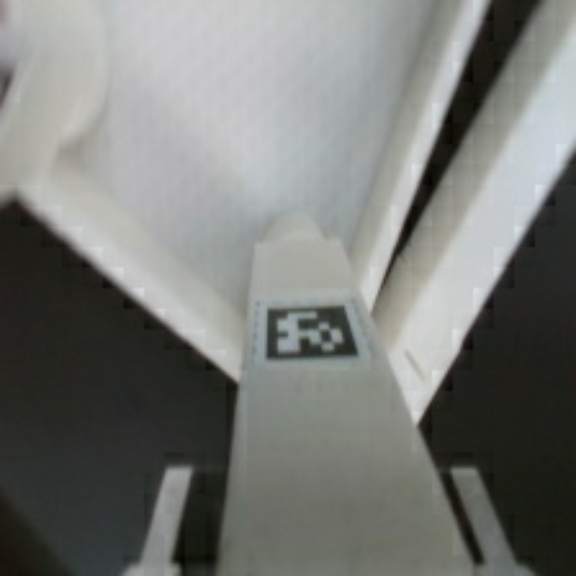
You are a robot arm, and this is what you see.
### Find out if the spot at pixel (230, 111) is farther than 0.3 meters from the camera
No

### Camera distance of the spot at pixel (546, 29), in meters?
0.148 meters

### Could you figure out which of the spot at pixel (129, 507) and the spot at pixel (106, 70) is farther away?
The spot at pixel (129, 507)

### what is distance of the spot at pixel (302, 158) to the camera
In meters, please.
0.170 meters

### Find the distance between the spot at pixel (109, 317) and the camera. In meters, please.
0.176 meters

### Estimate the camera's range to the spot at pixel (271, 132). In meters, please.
0.167 meters

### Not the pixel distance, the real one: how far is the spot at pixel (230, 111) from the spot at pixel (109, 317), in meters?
0.073 meters

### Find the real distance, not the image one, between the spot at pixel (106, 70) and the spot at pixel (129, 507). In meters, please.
0.111 meters

